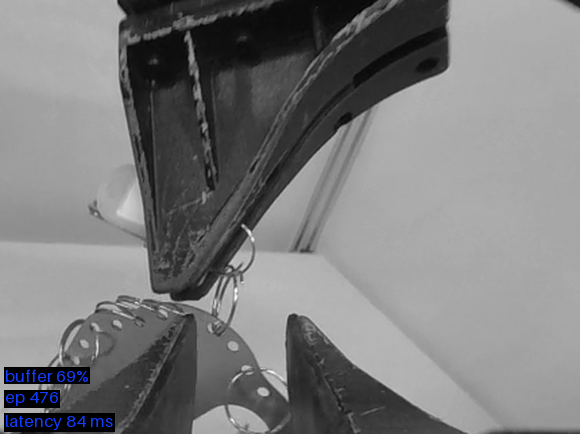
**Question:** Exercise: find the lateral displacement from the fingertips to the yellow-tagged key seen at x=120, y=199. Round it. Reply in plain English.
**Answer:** About 0.04 meters left, I think.

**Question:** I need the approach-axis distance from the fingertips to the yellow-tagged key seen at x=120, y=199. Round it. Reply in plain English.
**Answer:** Close to 0.06 meters.

